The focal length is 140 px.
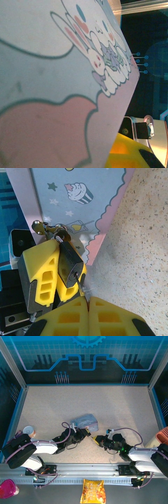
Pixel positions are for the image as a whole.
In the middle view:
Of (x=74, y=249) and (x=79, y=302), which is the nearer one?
(x=79, y=302)

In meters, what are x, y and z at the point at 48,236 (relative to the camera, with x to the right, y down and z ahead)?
(-0.035, -0.016, 0.135)

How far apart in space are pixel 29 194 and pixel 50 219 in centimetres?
2.6

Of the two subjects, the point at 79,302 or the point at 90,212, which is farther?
the point at 90,212

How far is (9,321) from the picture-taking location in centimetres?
14.0

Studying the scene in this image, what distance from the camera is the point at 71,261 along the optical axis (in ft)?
0.357

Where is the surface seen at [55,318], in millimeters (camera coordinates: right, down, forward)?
(-14, 32, 65)

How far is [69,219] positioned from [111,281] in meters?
0.197

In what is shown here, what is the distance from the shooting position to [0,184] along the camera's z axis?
0.715 m

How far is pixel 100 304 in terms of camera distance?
7.9 cm

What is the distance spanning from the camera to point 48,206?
0.107 metres

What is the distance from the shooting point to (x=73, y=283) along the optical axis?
0.120m

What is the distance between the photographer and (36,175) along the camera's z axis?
86 mm

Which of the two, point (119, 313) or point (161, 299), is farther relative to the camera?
point (161, 299)

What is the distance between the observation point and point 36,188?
0.307ft

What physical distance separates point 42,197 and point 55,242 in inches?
1.51

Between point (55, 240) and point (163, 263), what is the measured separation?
4.32 inches
